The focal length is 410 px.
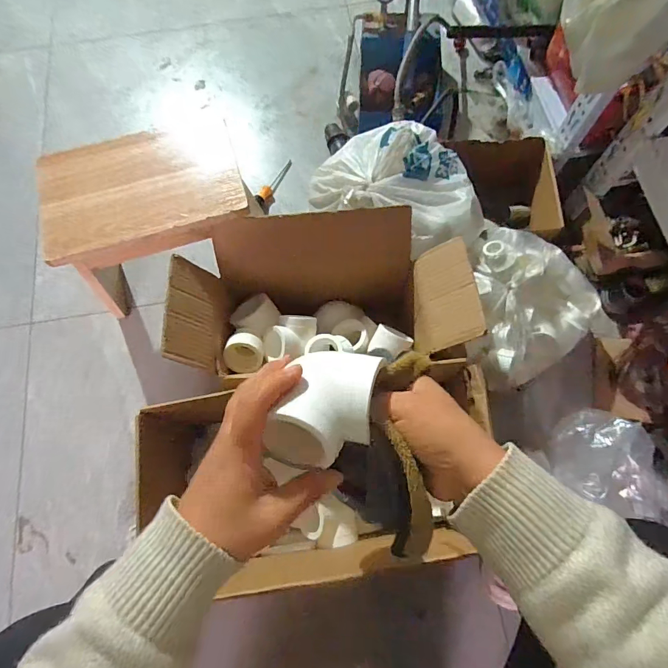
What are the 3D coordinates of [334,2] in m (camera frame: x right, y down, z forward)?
(0.003, -0.911, 1.132)

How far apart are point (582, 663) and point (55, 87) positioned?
1.506 meters

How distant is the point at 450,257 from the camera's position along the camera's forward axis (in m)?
0.621

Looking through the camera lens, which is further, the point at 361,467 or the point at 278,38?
the point at 278,38

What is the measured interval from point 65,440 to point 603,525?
86.5 cm

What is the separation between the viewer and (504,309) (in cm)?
68.7

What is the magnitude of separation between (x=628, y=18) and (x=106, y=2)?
4.407ft

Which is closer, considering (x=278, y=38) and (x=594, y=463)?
(x=594, y=463)

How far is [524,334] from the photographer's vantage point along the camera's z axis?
687 millimetres

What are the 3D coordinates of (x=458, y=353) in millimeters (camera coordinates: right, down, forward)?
(205, 33, 680)

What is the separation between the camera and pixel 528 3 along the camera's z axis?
0.839 m

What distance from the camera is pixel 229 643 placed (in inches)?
25.91

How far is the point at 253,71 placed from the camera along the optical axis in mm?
1076

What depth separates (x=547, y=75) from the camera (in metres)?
0.865

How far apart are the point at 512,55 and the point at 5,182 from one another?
1235mm

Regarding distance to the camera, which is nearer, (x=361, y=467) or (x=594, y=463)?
(x=361, y=467)

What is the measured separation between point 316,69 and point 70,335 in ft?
2.837

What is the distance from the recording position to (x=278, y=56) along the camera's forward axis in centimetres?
108.7

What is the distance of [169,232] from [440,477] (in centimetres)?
53.4

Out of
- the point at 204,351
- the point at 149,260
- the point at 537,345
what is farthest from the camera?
the point at 149,260

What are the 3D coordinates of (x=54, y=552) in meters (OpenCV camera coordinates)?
(-0.487, 0.381, 0.719)

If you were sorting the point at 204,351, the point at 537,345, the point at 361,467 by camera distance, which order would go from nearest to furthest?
the point at 361,467
the point at 204,351
the point at 537,345

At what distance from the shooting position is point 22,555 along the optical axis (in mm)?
722
